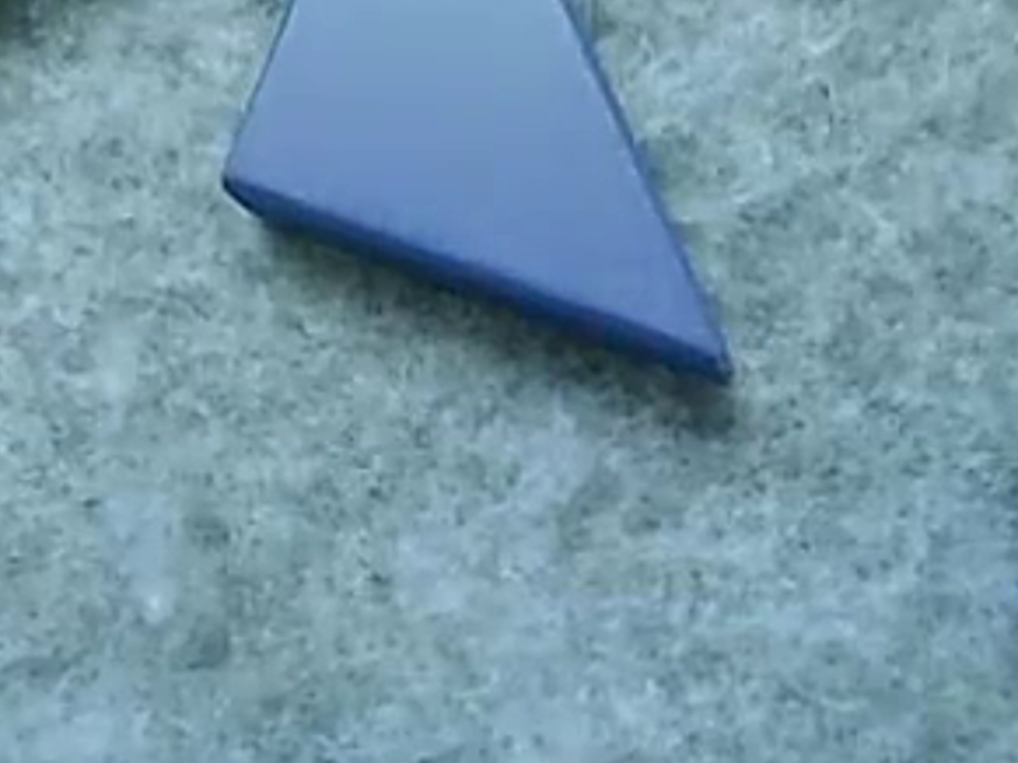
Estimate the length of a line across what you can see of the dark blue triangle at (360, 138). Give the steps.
Real size ≈ 3.2 cm
Opposite edges: (237, 195), (587, 36)
Apparent size = √((587 - 237)² + (195 - 36)²) = 384 px
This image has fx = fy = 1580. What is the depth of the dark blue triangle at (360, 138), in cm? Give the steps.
Distance = focal length × real size / apparent size = 1580 × 3.2 / 384 = 13.2 cm
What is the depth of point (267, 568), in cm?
13.9
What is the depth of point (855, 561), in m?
0.131
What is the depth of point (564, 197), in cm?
12.9
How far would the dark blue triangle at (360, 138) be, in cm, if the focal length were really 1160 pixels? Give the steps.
Distance = focal length × real size / apparent size = 1160 × 3.2 / 384 = 9.7 cm
